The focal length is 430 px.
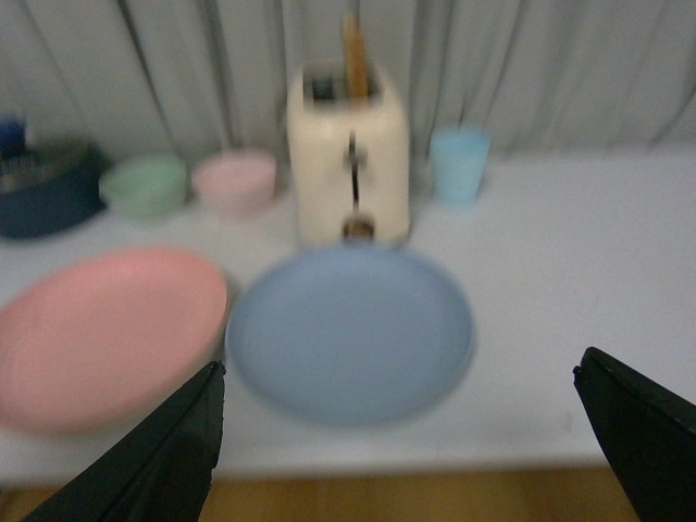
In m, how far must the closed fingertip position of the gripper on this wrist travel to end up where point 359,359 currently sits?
0.300

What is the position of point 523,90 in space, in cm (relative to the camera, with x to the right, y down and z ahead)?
(25.1, -25.2, 61.7)

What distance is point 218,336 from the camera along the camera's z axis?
0.391 metres

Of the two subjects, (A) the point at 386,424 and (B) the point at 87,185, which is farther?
(B) the point at 87,185

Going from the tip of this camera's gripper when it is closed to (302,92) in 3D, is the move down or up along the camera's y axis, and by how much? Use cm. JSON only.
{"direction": "up", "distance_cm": 22.0}

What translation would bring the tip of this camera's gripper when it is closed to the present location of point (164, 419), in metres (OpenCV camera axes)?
(-0.042, 0.006, -0.019)

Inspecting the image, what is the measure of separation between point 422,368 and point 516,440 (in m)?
0.093

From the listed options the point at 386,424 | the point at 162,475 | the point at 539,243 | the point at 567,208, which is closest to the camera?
the point at 162,475

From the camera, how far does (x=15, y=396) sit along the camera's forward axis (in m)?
0.374

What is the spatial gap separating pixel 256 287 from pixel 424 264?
0.179m

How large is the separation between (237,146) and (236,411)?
0.435 metres

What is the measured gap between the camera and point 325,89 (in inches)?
20.64

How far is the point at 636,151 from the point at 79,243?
2.757ft

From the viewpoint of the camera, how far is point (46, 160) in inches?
22.55

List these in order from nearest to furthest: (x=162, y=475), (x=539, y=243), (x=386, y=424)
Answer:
(x=162, y=475)
(x=386, y=424)
(x=539, y=243)

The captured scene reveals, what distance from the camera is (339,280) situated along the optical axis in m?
0.478

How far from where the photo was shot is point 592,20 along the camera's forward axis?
553 mm

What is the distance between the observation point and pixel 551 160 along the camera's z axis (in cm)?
67.8

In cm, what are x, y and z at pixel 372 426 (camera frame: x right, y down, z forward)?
(1.9, 12.8, 34.5)

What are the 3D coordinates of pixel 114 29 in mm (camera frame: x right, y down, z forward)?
(-296, -299, 542)

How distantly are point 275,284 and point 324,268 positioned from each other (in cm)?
5.9

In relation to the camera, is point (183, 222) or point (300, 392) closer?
point (300, 392)

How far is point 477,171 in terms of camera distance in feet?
1.843

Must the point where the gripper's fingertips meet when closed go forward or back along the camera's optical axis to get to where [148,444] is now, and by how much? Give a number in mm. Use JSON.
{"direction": "back", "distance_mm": 25}

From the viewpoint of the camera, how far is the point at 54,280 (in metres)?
0.474

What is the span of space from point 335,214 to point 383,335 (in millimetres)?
145
